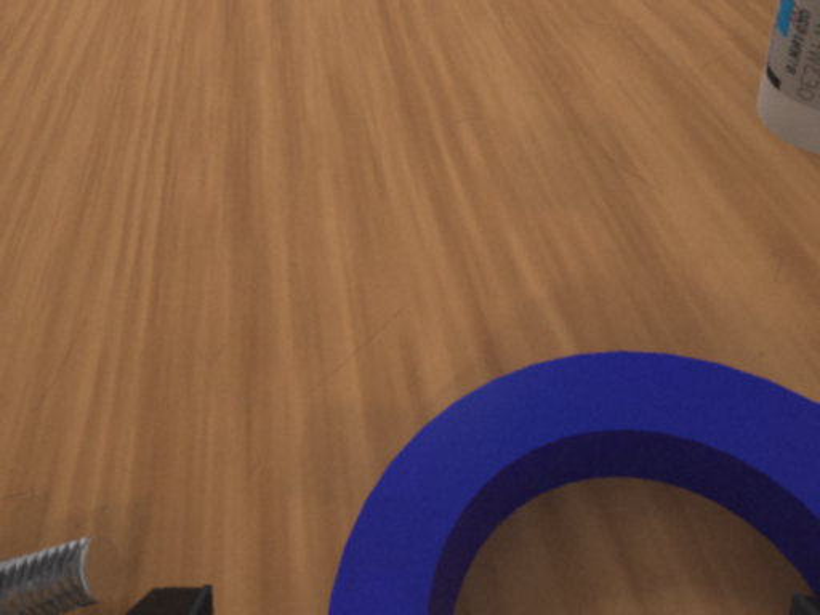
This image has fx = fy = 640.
Along the gripper's forward direction, how far do the fingertips have left to the bolt?
A: 0.041 m B: 0.022 m
A: 0.041 m
Advance the TCP 0.1 m along its approach direction: would it remain short of the spot at column 553, row 192?
A: No B: Yes
B: Yes
Find: distance between gripper tips and the spot at column 625, row 24.
A: 0.055 m B: 0.248 m C: 0.150 m D: 0.091 m
B: 0.248 m
What's the left-right, up-down, front-back correction to get the jaws on the spot at column 191, row 154?
A: 0.114 m to the left, 0.080 m up, 0.198 m forward B: 0.114 m to the right, 0.080 m up, 0.198 m forward C: 0.114 m to the right, 0.080 m down, 0.198 m forward D: 0.114 m to the left, 0.080 m down, 0.198 m forward
A: 0.114 m to the left, 0.080 m up, 0.198 m forward
